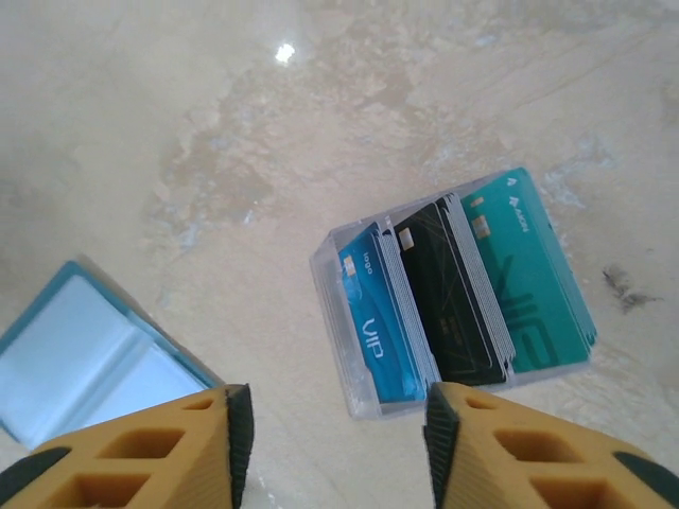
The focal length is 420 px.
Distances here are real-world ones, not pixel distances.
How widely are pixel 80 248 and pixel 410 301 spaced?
235 millimetres

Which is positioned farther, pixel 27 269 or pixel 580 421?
pixel 27 269

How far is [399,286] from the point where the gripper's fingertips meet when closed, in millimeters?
125

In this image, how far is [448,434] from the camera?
0.083 m

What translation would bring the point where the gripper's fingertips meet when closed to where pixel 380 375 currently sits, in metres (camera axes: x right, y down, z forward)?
(0.022, 0.032, 0.130)

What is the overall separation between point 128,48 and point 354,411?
12.85 inches

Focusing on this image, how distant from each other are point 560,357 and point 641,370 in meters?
0.096

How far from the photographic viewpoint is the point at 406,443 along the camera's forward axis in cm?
24.4

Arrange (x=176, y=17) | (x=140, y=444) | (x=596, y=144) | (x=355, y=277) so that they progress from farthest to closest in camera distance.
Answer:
(x=176, y=17) > (x=596, y=144) > (x=355, y=277) > (x=140, y=444)

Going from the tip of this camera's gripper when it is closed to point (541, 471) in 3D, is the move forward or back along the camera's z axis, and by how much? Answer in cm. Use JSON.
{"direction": "back", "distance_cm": 3.5}

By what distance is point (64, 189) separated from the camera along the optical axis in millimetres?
306

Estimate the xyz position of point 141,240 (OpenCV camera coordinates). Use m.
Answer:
(-0.136, -0.008, 0.291)

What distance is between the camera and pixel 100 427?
0.070 metres

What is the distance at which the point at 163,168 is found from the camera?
0.304m

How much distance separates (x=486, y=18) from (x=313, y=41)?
0.131m

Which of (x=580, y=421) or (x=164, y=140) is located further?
(x=164, y=140)

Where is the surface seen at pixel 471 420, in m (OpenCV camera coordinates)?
(0.024, 0.030, 0.073)

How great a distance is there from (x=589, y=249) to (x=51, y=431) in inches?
13.97

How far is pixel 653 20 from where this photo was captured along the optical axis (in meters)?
0.299

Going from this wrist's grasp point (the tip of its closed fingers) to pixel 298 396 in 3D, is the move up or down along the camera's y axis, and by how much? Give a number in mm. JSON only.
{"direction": "down", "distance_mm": 54}

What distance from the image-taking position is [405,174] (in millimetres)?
286

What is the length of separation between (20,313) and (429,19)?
0.363 meters

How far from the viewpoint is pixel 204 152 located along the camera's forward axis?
0.997ft

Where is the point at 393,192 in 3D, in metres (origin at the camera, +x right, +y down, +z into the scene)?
(0.038, -0.040, 0.283)

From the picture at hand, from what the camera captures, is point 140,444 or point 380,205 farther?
point 380,205

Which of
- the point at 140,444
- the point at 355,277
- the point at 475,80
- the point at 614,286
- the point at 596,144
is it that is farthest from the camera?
the point at 475,80

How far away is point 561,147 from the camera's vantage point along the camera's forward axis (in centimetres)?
28.1
